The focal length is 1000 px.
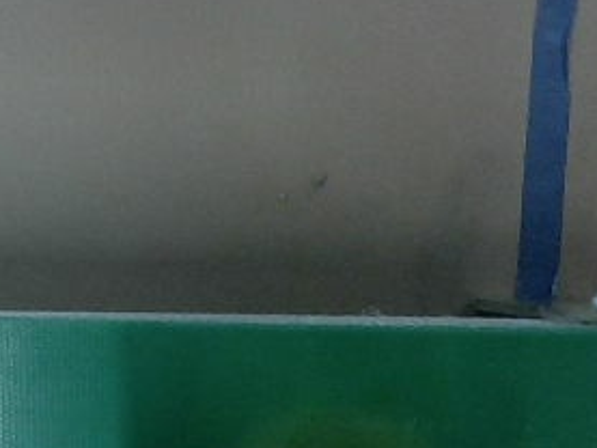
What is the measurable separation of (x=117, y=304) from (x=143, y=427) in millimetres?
76

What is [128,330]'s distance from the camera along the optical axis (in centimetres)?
17.8

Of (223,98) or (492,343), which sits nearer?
(492,343)

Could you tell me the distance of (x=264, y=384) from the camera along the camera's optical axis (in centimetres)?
18.0

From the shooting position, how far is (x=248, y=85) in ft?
0.83

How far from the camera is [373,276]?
255 millimetres

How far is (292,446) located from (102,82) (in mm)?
115

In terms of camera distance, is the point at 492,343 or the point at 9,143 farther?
the point at 9,143

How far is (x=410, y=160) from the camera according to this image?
0.841 feet

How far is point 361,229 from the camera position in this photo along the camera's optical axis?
0.26m

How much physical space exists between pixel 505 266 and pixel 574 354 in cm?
7.5

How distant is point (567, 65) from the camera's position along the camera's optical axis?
259 mm

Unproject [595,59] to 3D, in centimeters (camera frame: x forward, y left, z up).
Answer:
(26.0, -7.1, 3.9)

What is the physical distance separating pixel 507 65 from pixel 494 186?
29mm

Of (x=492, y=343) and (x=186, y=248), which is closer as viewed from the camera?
(x=492, y=343)

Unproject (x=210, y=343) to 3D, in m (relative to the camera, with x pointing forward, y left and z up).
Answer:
(0.179, 0.016, -0.021)

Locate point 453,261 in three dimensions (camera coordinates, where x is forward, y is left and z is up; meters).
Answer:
(0.256, -0.038, -0.010)

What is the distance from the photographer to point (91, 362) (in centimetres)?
17.8

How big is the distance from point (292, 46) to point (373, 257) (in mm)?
56

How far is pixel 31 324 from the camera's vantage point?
178 mm

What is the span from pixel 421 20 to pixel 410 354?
0.347ft
